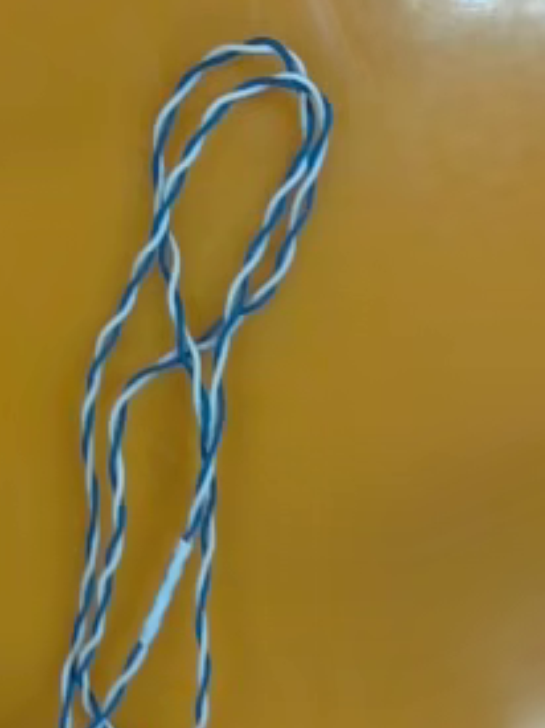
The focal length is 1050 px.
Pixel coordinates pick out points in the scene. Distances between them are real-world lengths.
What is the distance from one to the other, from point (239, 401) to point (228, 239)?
0.094 feet

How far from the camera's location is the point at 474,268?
19.1cm

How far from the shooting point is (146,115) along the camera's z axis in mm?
175

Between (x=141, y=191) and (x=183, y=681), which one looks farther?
(x=183, y=681)

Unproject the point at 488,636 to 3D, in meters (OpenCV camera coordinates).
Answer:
(0.042, 0.054, 0.208)

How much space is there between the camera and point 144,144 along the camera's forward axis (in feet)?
0.58

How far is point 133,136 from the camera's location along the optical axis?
0.17 meters

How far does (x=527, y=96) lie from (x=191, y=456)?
0.09 meters

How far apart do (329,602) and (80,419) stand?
2.36 inches

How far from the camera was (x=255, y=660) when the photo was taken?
19.9cm

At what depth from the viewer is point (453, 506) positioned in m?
0.20

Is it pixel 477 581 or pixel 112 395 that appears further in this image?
pixel 477 581

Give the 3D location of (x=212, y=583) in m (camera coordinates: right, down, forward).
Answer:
(-0.011, 0.041, 0.194)

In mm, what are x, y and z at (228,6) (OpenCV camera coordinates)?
(-7, -58, 174)

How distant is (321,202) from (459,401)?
1.78 inches

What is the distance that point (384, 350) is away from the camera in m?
0.19

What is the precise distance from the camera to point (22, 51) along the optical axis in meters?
0.17

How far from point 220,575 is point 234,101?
0.09 meters

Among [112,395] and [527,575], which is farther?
[527,575]

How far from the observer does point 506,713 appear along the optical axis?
21.3cm

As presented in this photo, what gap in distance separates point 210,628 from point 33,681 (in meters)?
0.04
